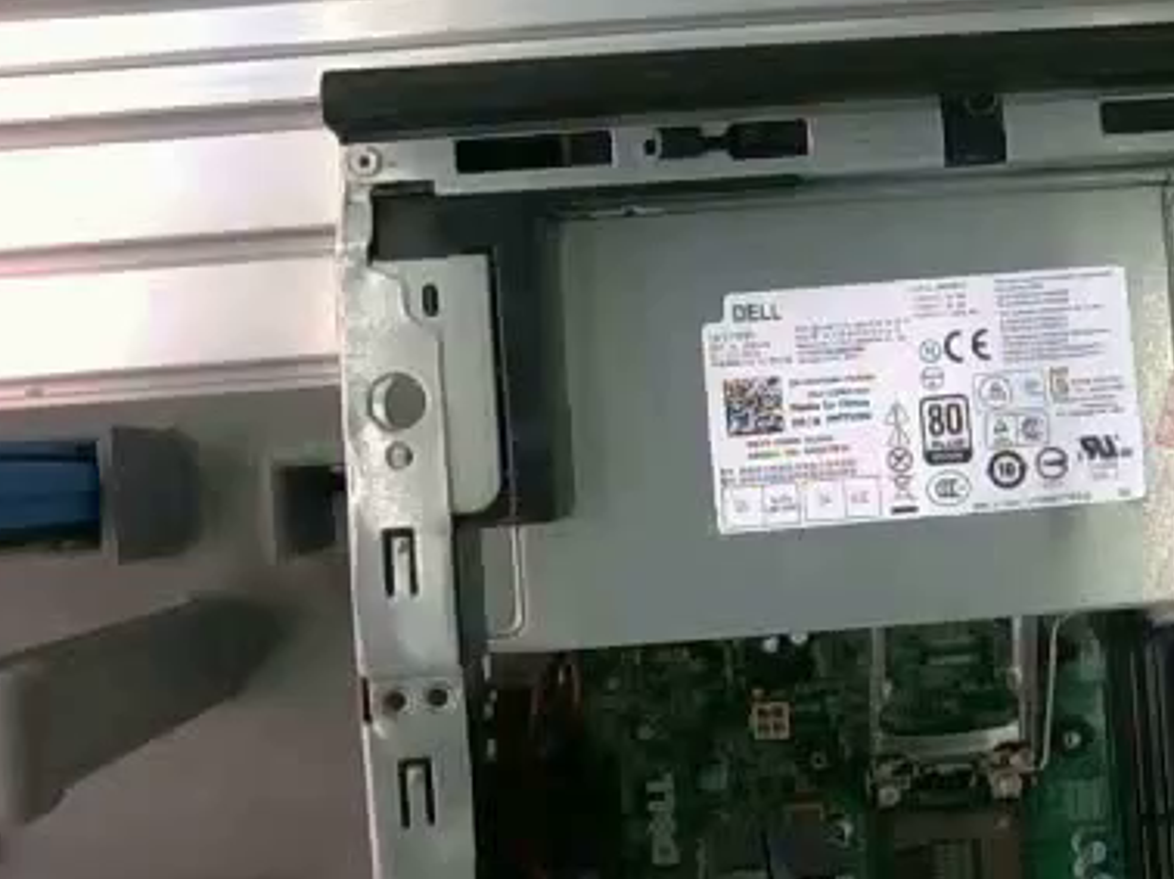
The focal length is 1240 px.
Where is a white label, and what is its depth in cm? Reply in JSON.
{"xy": [914, 399], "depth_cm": 22.1}
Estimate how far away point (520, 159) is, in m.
0.212
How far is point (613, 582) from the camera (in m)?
0.218
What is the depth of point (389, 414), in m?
0.206
